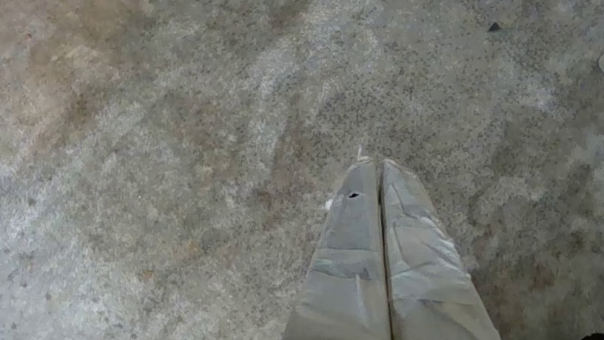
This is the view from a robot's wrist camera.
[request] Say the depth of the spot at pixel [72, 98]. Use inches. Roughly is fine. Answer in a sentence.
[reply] The distance between the lens and the spot at pixel [72, 98] is 23 in.
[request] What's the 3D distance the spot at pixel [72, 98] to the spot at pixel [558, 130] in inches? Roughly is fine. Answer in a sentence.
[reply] Between the spot at pixel [72, 98] and the spot at pixel [558, 130], the distance is 23 in.
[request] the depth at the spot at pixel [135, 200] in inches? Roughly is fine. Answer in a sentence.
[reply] Looking through the camera, the spot at pixel [135, 200] is about 22 in away.
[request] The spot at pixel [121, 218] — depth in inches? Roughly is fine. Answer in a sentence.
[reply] The spot at pixel [121, 218] appears at a camera distance of 22 in.
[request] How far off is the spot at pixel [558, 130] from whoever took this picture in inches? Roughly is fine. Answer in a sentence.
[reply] The z-distance from the camera to the spot at pixel [558, 130] is 22 in.
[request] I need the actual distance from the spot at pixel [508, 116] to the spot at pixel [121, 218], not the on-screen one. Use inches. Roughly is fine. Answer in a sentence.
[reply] A string stretched from the spot at pixel [508, 116] to the spot at pixel [121, 218] would measure 19 in.
